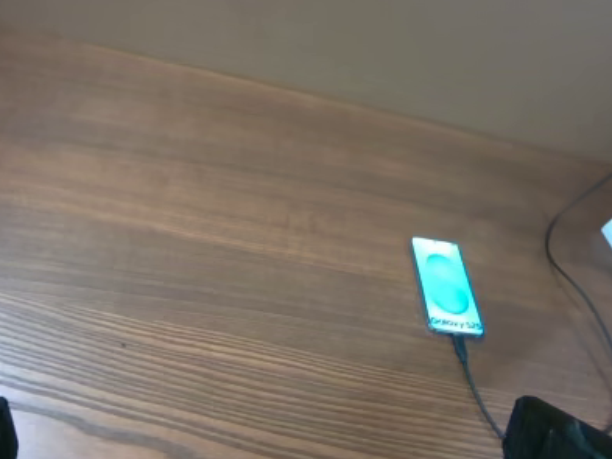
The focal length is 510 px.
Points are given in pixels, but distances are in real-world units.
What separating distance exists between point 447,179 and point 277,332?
41.8cm

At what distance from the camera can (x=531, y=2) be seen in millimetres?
776

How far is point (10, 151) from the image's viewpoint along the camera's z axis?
605 millimetres

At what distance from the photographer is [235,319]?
1.741ft

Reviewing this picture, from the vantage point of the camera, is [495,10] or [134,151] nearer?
[134,151]

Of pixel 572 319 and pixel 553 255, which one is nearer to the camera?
pixel 572 319

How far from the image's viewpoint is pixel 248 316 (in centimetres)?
53.8

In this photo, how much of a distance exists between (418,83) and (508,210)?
259mm

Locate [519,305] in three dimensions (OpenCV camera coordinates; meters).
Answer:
(0.270, 0.098, 0.664)

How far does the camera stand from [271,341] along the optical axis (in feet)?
1.72

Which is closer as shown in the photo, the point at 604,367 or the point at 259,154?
the point at 604,367

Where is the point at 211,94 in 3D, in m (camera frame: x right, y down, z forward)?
(-0.154, -0.217, 0.807)

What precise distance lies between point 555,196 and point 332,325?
510 mm

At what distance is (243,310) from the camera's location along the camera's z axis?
0.54 metres

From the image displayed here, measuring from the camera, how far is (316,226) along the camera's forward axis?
662 mm

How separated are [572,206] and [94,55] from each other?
0.81 metres

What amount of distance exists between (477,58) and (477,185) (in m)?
0.21

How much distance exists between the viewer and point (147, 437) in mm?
424

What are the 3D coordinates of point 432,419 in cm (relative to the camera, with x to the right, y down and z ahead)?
(12.7, 19.3, 51.6)

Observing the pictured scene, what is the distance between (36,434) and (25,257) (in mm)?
193

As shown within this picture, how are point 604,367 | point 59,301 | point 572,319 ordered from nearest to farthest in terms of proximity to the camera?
point 59,301
point 604,367
point 572,319

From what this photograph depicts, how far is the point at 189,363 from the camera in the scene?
1.583 feet

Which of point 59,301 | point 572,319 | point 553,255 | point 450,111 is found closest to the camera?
point 59,301
